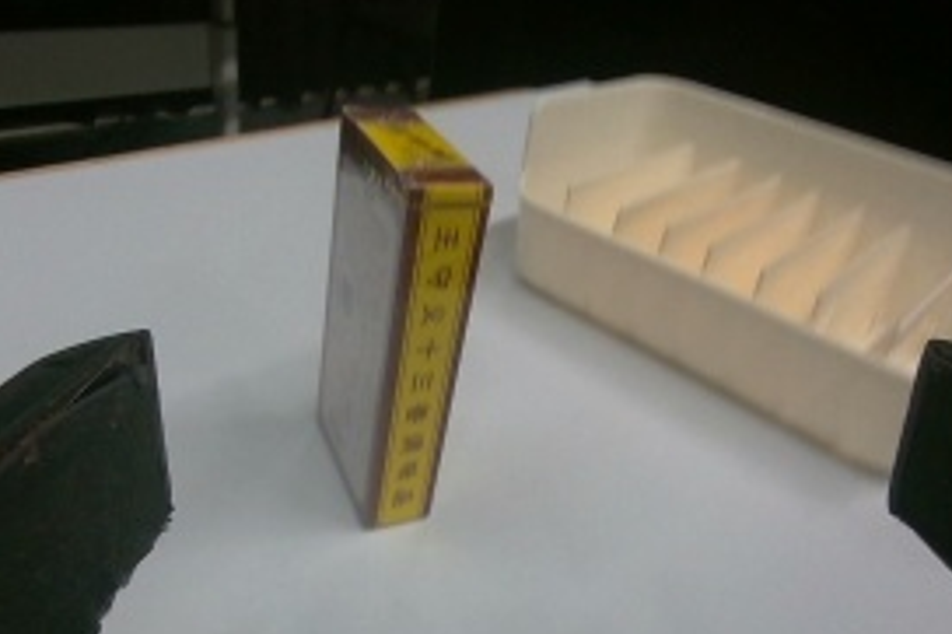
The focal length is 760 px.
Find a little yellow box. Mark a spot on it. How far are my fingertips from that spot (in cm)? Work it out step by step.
Where the fingertips would meet: pixel (523, 390), depth ≈ 11.4 cm
Little yellow box: pixel (411, 187), depth ≈ 19.1 cm
Forward = object depth − fingertip depth = 19.1 − 11.4 = 7.7 cm
Right of the fingertips ≈ -2.2 cm
Down from the fingertips ≈ -4.6 cm
Total distance = √(forward² + right² + down²) = √(7.7² + (-2.2)² + (-4.6)²) = 9.2 cm
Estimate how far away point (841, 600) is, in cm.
26.2
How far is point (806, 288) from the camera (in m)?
0.40
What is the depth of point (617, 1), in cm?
148.7
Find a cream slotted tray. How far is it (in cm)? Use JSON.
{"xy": [782, 246], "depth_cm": 42.2}
